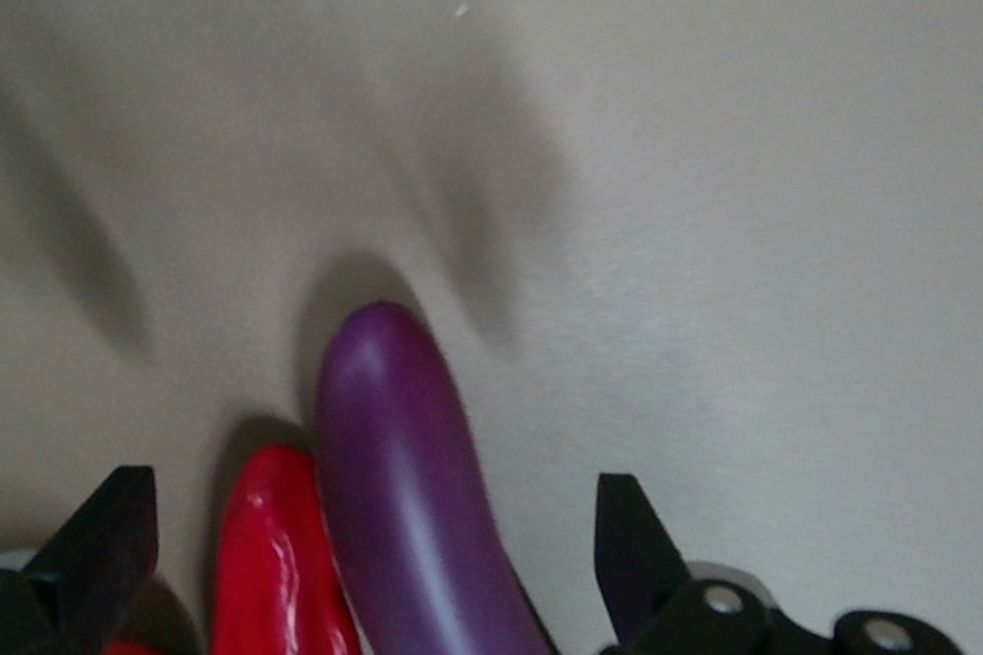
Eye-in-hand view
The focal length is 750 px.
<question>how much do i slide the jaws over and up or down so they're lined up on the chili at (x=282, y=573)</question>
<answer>Left: 0.023 m and down: 0.018 m</answer>
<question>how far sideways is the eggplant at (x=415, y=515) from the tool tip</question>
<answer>Right: 0.008 m</answer>
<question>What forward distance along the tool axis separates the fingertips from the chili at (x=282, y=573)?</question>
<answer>Roughly 0.008 m</answer>
